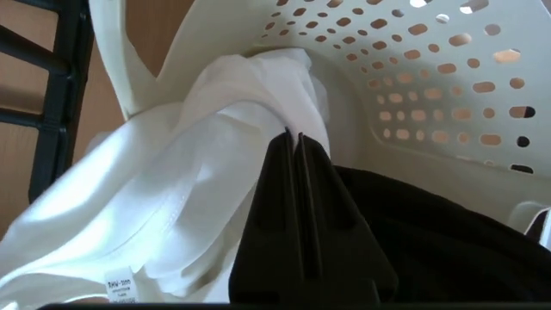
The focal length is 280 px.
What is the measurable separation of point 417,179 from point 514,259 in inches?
8.20

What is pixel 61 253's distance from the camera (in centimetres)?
15.2

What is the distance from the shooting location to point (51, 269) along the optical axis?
0.160 m

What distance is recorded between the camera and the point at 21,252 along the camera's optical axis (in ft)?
0.522

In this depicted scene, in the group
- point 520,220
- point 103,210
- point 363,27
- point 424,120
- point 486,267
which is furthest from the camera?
point 424,120

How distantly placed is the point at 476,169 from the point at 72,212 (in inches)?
17.09

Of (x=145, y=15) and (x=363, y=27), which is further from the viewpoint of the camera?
(x=145, y=15)

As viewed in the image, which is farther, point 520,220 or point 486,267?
point 520,220

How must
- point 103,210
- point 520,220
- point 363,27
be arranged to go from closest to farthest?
point 103,210
point 520,220
point 363,27

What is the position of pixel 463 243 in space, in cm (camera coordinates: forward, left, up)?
(25.4, -17.3, -8.0)

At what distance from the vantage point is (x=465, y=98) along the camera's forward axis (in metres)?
0.362

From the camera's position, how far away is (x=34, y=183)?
1.300 ft

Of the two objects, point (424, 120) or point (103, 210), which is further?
point (424, 120)

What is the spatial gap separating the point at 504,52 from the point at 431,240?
216 mm

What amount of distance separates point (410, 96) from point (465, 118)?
0.275 feet

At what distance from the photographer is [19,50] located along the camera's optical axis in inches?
10.81

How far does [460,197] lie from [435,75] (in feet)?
0.548

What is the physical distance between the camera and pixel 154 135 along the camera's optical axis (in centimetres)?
13.3

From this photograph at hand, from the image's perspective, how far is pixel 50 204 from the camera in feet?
0.490

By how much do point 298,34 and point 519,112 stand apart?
0.971ft

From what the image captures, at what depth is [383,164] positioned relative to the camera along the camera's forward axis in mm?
499

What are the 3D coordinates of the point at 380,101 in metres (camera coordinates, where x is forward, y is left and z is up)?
(0.486, -0.183, 0.094)

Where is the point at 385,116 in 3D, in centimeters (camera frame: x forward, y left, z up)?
(49.1, -19.5, 6.8)
